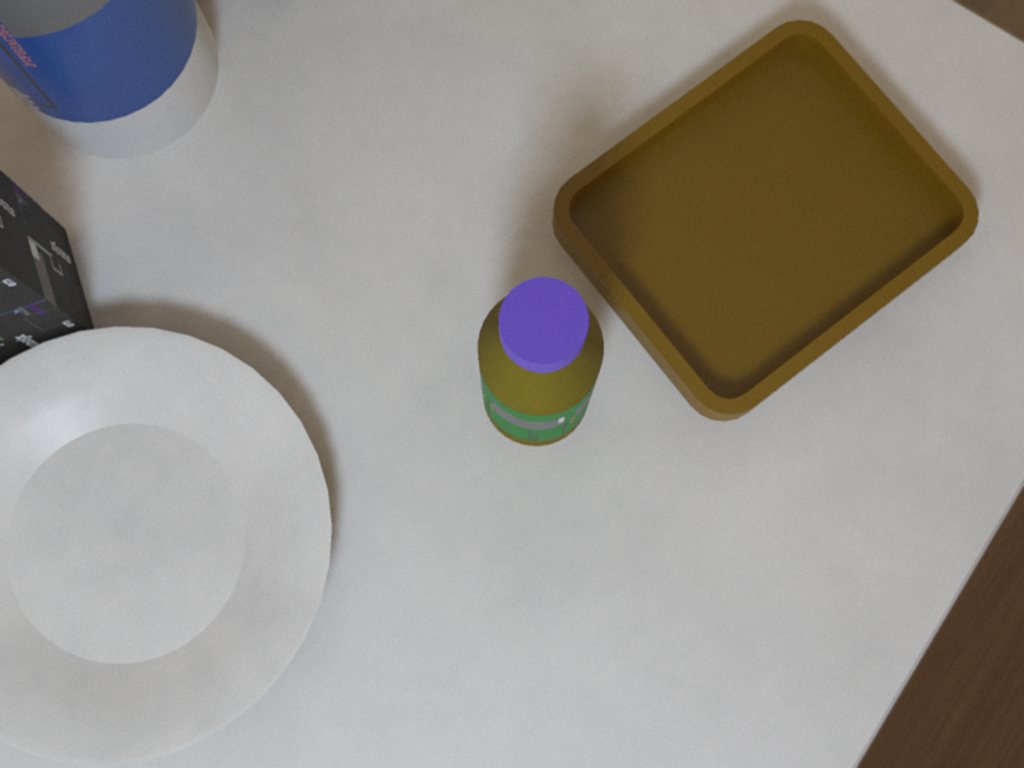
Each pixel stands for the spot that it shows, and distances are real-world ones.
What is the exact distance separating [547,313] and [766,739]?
21.6 centimetres

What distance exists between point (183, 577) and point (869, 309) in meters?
0.312

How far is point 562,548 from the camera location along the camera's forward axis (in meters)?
0.520

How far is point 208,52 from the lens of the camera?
545mm

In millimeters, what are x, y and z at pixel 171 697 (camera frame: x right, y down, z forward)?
(-138, 127, 495)

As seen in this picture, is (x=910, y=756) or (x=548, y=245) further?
(x=910, y=756)

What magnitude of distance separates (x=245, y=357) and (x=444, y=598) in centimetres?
13.7

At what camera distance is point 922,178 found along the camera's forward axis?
54.8cm

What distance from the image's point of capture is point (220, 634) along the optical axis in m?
0.505

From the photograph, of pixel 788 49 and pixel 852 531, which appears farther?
pixel 788 49

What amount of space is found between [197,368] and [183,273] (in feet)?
0.169

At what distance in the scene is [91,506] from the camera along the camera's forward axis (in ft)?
1.702

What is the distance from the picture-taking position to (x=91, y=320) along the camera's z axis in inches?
21.15

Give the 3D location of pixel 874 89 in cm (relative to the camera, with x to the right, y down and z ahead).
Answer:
(16.1, -13.1, 54.3)

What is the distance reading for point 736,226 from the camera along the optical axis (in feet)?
1.789

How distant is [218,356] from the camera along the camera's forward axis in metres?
0.515

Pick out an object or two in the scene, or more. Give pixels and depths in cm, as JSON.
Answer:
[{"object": "bottle", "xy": [539, 361], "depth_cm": 40.5}]

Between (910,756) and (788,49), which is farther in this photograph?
(910,756)
